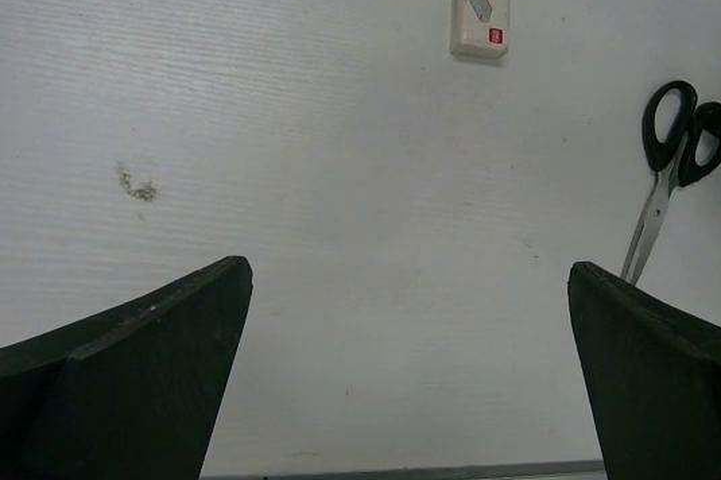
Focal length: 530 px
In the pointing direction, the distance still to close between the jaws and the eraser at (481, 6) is 19.1 cm.
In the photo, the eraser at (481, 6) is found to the right of the gripper.
